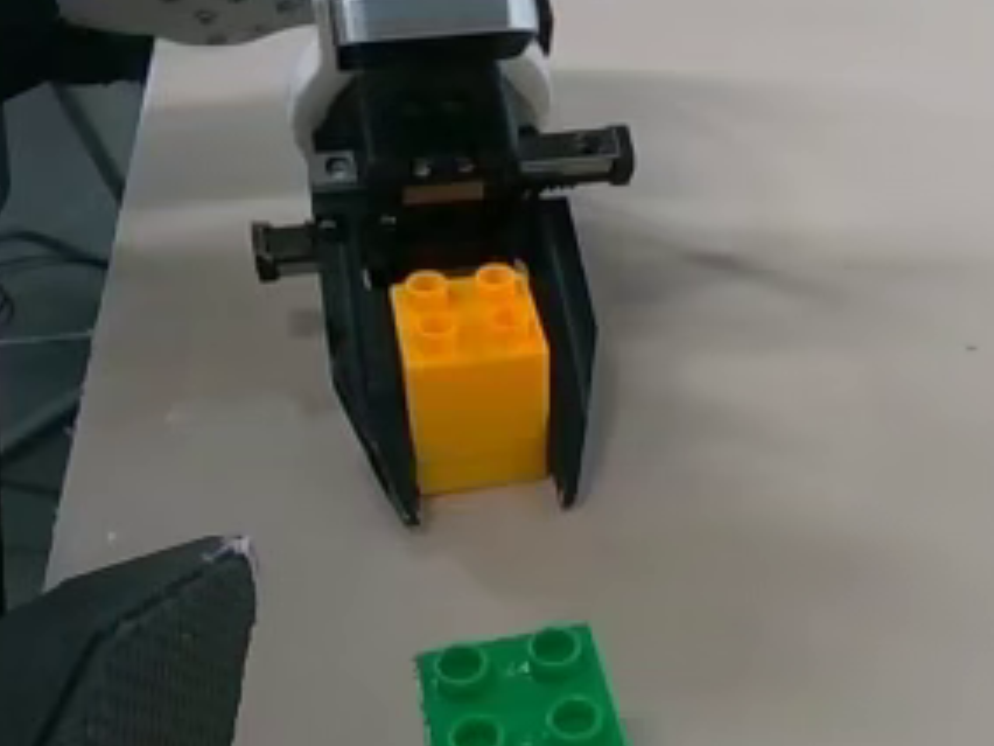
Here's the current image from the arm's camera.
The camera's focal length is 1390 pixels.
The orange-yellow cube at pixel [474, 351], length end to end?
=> around 1.8 inches
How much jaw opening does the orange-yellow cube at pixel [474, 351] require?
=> around 1.2 inches
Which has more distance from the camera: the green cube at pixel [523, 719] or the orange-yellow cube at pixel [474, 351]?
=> the orange-yellow cube
